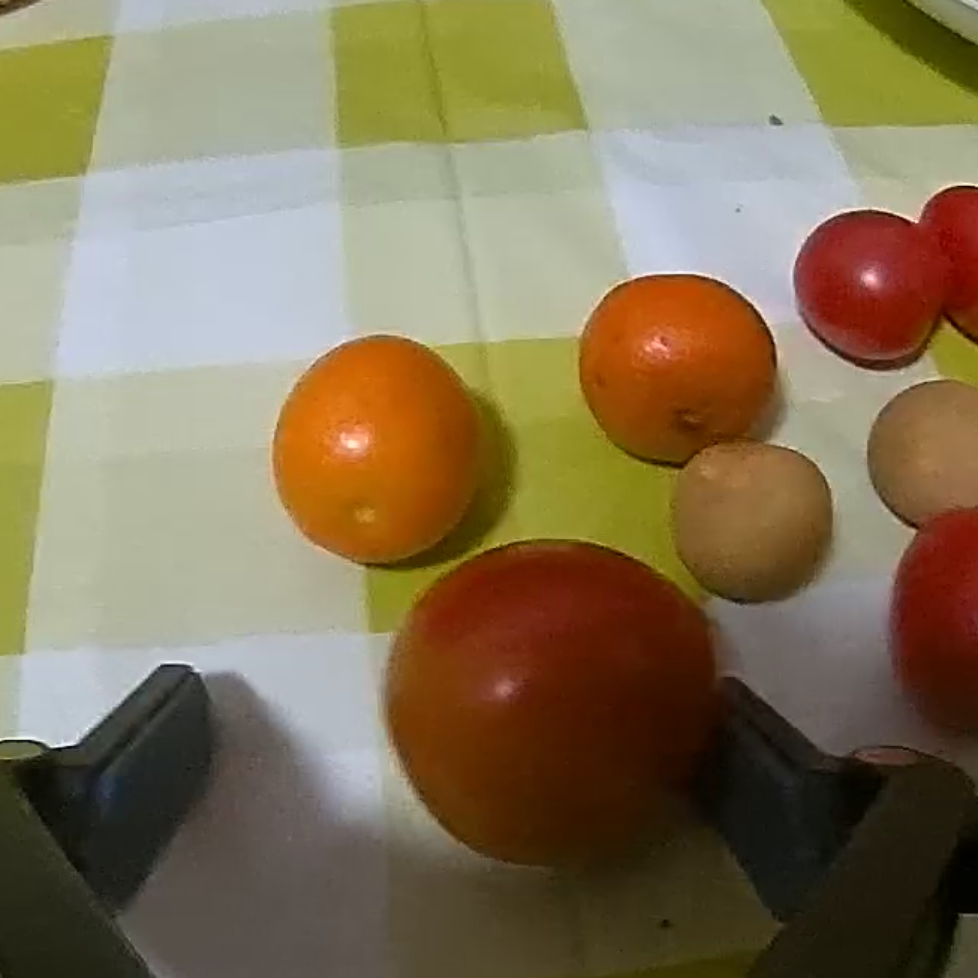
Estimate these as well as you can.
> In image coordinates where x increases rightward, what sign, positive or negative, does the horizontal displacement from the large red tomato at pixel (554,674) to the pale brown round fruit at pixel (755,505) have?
Positive
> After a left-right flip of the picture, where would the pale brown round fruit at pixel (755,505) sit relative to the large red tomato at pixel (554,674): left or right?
Left
